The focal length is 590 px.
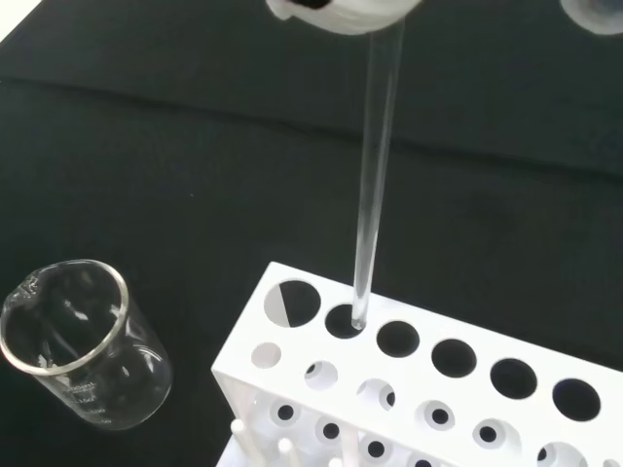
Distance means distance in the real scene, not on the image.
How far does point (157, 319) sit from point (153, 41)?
1.092ft

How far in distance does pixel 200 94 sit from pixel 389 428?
0.39m

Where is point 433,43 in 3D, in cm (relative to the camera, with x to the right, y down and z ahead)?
(11.7, -18.8, 58.7)

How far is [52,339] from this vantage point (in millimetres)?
358

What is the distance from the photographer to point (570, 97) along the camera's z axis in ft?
1.73

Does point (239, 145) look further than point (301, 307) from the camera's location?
Yes

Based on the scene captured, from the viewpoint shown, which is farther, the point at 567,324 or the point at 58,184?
the point at 58,184

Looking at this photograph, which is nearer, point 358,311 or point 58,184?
point 358,311

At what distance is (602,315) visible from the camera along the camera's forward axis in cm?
40.3

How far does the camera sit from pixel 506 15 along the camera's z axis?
60.5 centimetres

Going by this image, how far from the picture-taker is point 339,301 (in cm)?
32.4

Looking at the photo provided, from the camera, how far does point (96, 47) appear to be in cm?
62.4

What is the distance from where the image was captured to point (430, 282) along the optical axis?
42.7 cm

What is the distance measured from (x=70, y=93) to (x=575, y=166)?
46.5 centimetres

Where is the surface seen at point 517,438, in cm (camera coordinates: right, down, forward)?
(9.4, 9.5, 27.8)

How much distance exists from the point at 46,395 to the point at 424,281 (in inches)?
10.60

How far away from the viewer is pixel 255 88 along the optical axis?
1.863ft
